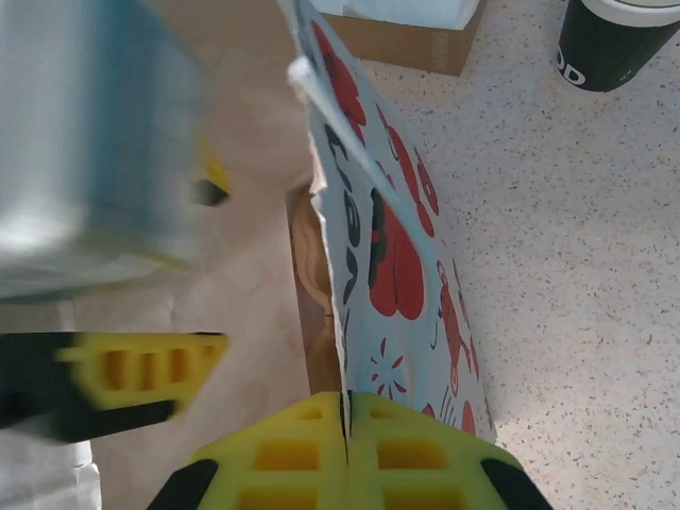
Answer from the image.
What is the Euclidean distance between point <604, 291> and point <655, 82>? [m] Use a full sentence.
As the crow flies, point <604, 291> to point <655, 82> is 0.183 m.
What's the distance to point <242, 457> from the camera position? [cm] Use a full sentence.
From the lens, point <242, 457> is about 6.5 cm away.
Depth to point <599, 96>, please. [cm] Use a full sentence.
Point <599, 96> is at a depth of 34.9 cm.
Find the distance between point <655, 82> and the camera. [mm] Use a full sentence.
The z-distance from the camera to point <655, 82> is 342 mm.
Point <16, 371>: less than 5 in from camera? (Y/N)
Y
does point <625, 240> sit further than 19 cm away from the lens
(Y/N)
Y
